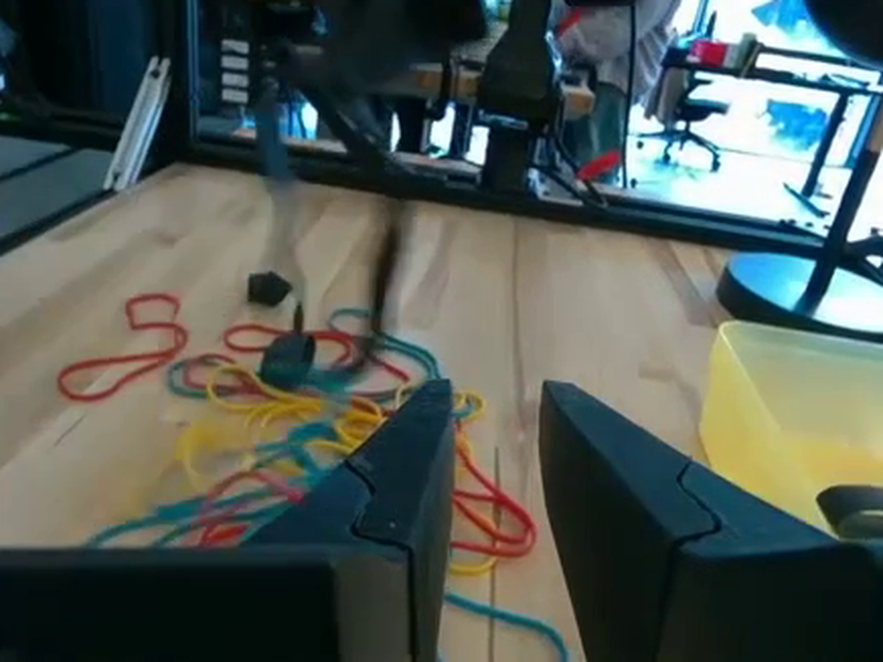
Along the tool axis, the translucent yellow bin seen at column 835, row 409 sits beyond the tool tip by 25 centimeters.
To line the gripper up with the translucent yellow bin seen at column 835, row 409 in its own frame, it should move 22 centimeters to the right and 15 centimeters down.
